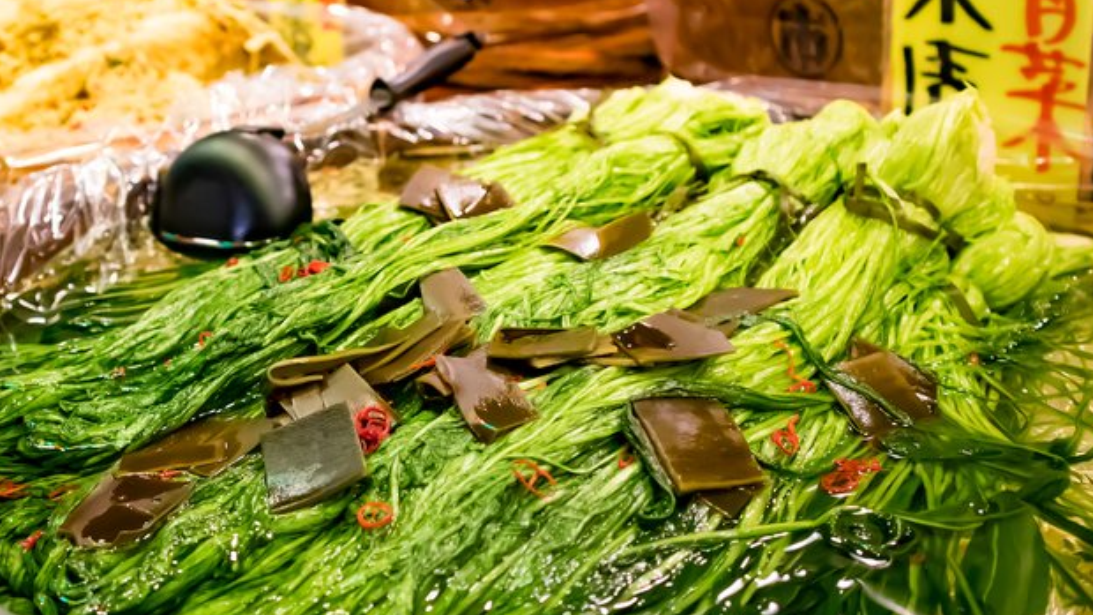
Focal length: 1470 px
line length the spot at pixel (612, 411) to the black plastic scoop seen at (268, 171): 11 in
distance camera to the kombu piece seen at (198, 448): 25 in
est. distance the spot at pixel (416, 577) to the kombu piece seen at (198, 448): 5 in
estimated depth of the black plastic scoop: 33 in
